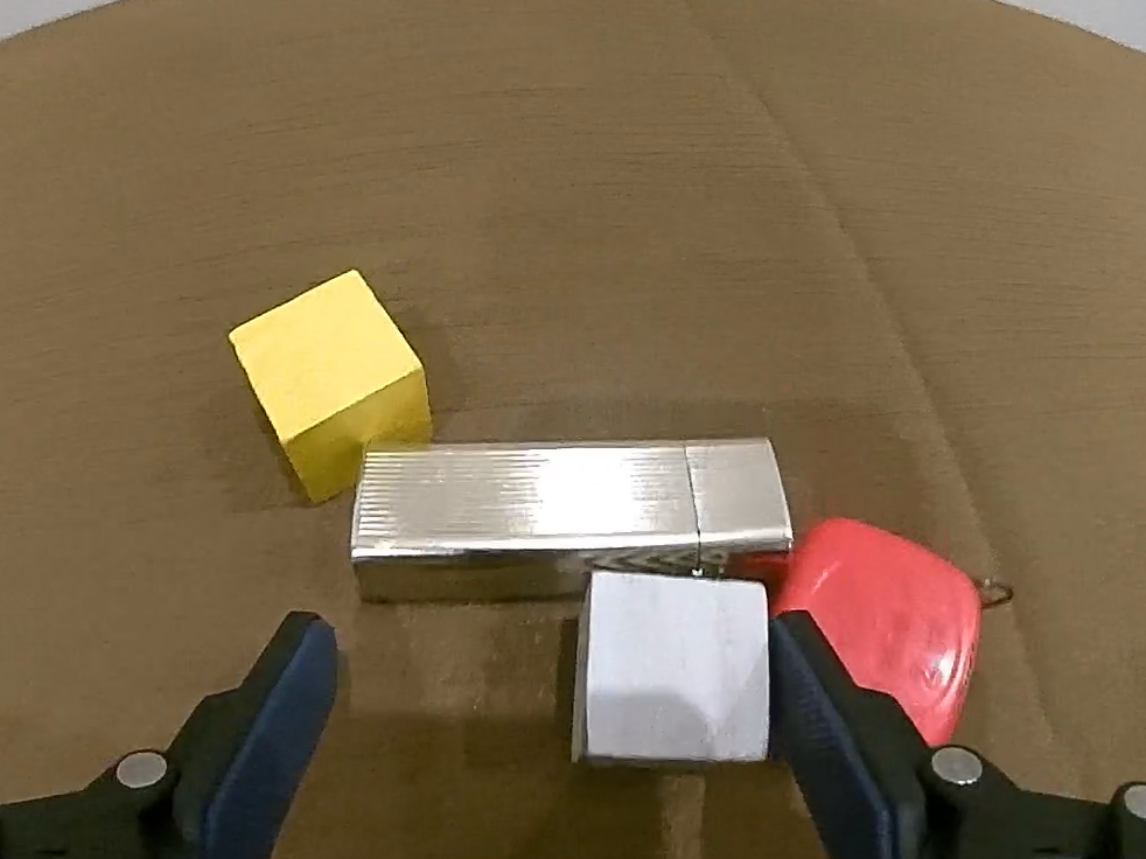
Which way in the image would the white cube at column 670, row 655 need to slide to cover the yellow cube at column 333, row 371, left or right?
left
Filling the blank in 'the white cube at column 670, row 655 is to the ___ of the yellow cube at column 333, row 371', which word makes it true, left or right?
right
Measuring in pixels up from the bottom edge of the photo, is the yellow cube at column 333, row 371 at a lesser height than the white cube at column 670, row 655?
no
